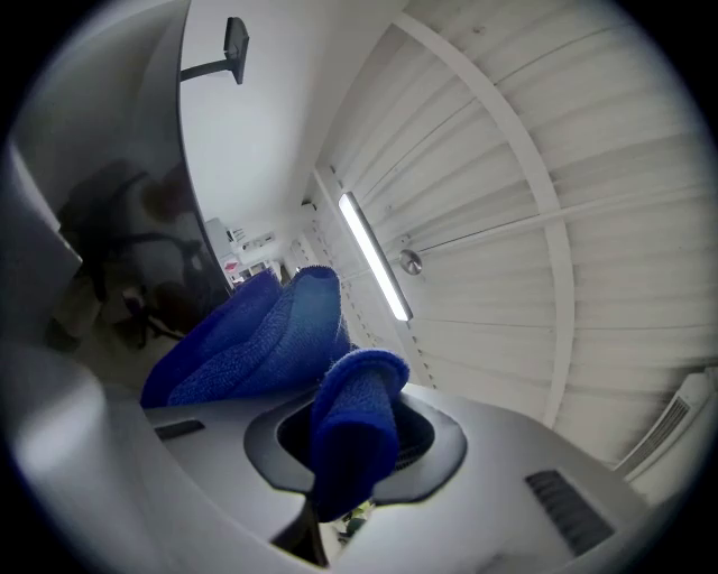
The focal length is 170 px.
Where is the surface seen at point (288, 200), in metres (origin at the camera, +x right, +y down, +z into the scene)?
(-1.007, -1.235, 2.094)

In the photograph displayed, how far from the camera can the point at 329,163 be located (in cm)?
180.1

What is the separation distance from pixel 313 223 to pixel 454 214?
8.537 feet

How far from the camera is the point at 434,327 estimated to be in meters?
1.783

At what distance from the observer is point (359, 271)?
8.310 feet

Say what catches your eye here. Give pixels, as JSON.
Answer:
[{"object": "blue cloth", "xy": [291, 360]}]

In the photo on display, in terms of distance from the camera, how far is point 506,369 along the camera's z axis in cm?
117.9

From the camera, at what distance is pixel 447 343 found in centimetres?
172.5

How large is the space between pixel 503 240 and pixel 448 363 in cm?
157.5

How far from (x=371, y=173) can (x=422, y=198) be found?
1.983ft

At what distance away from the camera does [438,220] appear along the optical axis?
3.880 ft

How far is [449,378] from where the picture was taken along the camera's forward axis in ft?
6.387

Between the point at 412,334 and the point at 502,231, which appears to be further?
the point at 412,334

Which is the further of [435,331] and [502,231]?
[435,331]

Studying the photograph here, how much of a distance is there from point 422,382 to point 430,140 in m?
3.157

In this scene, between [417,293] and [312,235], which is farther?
[312,235]

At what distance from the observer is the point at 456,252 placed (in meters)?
1.192

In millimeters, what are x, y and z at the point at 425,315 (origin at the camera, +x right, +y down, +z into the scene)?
(717, 299, 1810)
